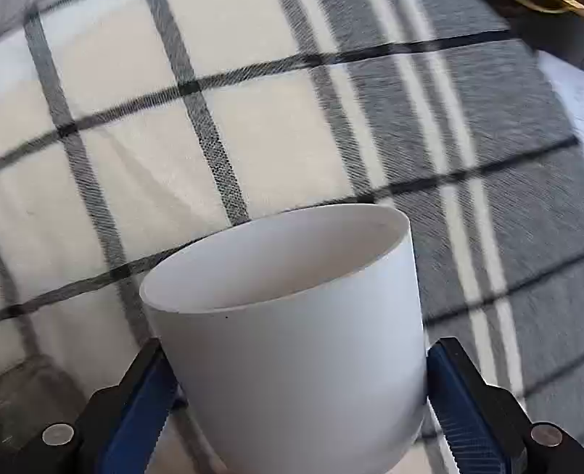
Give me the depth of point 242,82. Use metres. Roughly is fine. 0.17 m.
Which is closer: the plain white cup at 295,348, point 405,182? The plain white cup at 295,348.
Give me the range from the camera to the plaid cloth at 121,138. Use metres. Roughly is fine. 0.17 m.
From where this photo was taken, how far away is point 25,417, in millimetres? 123 mm.
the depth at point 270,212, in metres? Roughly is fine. 0.18 m.
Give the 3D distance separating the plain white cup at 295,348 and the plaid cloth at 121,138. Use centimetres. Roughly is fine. 12 cm.
